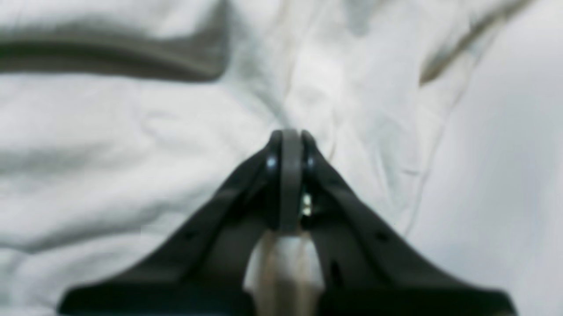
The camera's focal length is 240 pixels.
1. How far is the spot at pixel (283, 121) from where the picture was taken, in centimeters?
13.0
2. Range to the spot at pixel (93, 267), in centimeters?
11.4
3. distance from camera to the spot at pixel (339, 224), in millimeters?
74
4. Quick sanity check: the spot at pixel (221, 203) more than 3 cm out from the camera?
Yes
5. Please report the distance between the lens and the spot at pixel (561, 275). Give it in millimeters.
154
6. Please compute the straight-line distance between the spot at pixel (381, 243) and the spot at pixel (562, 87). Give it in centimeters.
19.3
